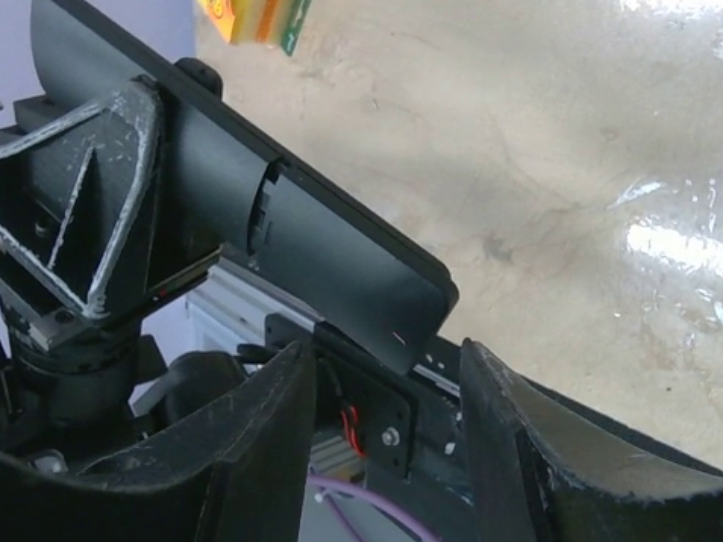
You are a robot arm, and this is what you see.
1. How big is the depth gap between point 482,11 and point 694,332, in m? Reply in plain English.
The depth gap between point 694,332 and the farther point 482,11 is 0.063 m.
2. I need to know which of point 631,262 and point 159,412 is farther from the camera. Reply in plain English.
Looking at point 631,262 and point 159,412, the one further back is point 159,412.
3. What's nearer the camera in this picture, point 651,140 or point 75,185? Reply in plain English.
From the camera's viewpoint, the closer of point 651,140 and point 75,185 is point 75,185.
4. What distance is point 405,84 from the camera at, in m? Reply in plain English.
Point 405,84 sits 0.381 m from the camera.
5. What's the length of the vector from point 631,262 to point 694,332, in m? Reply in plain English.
The straight-line distance between point 631,262 and point 694,332 is 0.043 m.
